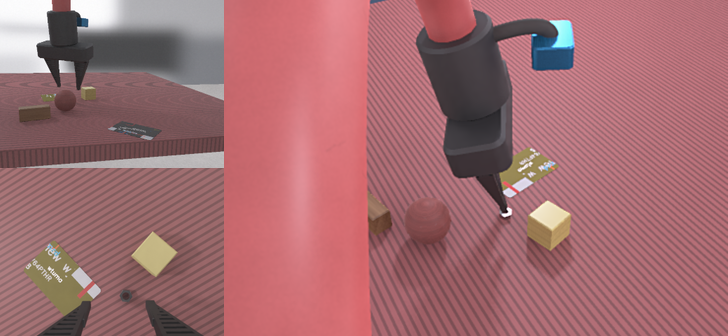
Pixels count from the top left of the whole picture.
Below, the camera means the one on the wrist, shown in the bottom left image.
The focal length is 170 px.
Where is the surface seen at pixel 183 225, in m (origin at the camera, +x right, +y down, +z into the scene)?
(0.085, -0.031, 0.196)

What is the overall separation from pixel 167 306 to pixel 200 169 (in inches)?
6.58

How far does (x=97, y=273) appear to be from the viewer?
202 mm

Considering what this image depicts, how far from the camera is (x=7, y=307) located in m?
0.21

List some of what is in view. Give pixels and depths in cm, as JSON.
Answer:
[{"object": "nut", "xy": [123, 298], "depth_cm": 19.2}, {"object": "block", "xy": [154, 254], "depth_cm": 16.5}, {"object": "card", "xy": [61, 279], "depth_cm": 20.5}]

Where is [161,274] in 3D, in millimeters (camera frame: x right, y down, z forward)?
(59, 26, 195)

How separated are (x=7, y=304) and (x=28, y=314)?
0.03 m

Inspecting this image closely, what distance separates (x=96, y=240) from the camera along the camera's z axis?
205 mm

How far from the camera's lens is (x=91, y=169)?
0.21 m

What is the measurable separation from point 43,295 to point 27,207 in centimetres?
11.3

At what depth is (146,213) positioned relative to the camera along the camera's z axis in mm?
200

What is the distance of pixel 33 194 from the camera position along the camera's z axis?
0.705 ft

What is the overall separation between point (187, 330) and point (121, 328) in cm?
10.2

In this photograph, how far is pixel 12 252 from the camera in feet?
0.70

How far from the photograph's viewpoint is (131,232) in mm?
201
